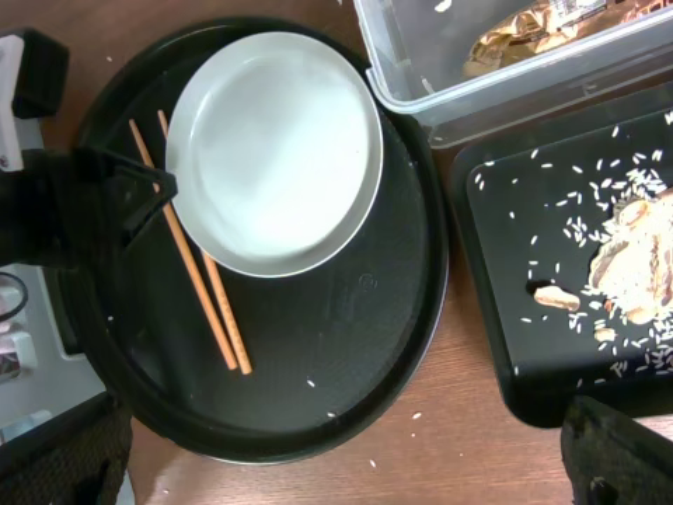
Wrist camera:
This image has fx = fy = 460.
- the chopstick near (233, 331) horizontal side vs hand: left
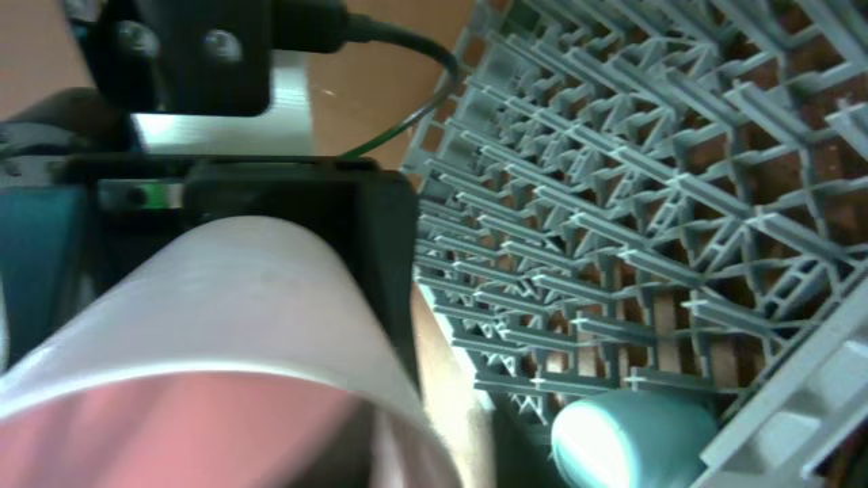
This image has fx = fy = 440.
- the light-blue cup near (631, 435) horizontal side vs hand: right
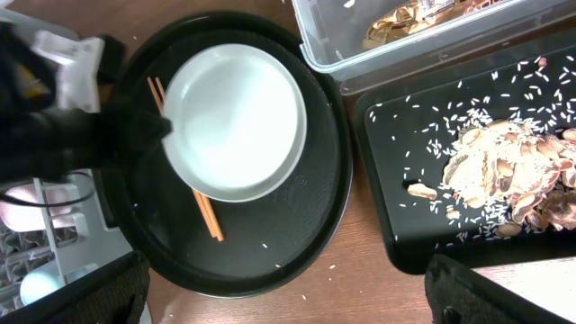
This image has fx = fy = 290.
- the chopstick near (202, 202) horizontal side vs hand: left
